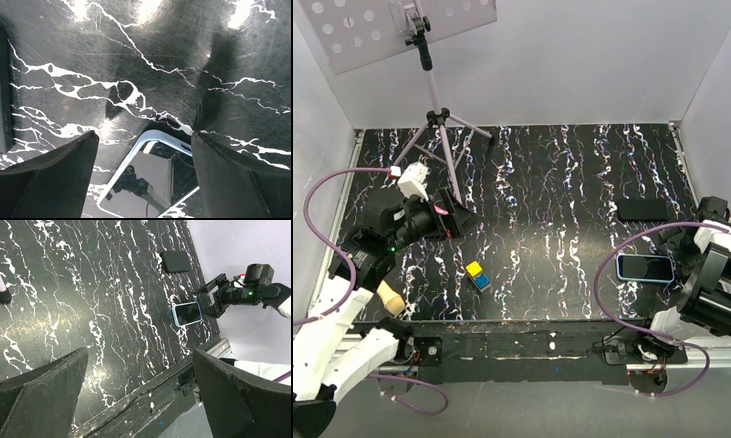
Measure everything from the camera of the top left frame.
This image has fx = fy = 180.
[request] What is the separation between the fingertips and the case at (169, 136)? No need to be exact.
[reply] 2 centimeters
